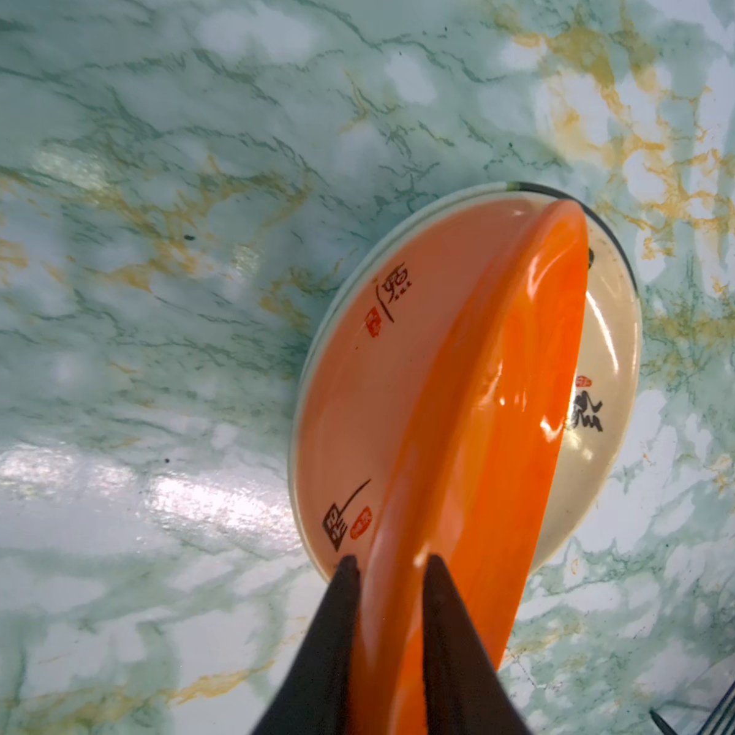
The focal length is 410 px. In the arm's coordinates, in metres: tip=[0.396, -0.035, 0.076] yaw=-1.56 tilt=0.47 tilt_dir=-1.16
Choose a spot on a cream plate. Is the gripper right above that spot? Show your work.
Cream plate: at (603, 332)
Where the gripper would land: (309, 446)
Gap right in the picture: about 0.120 m
Gap up in the picture: about 0.032 m
Picture right, in the arm's axes = (cos(yaw), sin(yaw)) = (cos(-1.56), sin(-1.56)) = (0.011, -1.000)
Picture up, in the arm's axes = (-sin(yaw), cos(yaw)) = (1.000, 0.011)
Move = gap right * picture right + gap up * picture up = 0.120 * (0.011, -1.000) + 0.032 * (1.000, 0.011) = (0.033, -0.120) m
New position = tip + move = (0.396, -0.035) + (0.033, -0.120) = (0.429, -0.155) m
Distance to move = sqrt(0.033^2 + (-0.120)^2) = 0.124 m
Lined up (within 0.02 m)? 0.124 >= 0.02, so no
